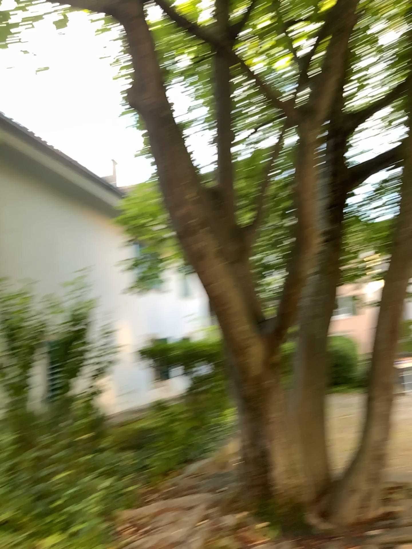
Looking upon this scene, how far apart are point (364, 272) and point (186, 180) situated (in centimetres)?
211

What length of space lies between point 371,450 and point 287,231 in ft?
5.77

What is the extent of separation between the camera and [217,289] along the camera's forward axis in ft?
9.10

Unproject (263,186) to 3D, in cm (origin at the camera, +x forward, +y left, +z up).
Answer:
(351, -45, 63)

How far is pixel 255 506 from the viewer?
3416mm

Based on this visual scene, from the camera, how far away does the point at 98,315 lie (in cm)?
464

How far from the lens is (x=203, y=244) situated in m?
2.63

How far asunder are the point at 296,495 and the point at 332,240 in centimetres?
196

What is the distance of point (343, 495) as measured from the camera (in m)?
3.38

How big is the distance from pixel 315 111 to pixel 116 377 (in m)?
3.11

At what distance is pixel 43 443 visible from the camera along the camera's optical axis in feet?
11.0

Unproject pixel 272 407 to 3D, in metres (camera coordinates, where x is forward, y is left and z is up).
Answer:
(3.41, -0.50, -1.03)

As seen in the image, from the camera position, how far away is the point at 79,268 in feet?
15.0

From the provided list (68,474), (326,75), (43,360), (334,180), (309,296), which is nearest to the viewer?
(326,75)

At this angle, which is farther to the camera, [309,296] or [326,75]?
[309,296]

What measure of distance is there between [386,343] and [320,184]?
1533 mm

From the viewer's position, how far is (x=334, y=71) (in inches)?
90.3

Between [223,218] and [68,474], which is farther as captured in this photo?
[68,474]

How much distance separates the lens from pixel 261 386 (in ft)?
11.0

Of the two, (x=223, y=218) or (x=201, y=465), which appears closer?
(x=223, y=218)

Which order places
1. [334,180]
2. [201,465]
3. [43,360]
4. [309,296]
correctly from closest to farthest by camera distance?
[334,180], [309,296], [43,360], [201,465]

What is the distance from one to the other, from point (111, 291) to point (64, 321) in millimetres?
656

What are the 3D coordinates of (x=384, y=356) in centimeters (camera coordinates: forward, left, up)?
(338, -132, -65)
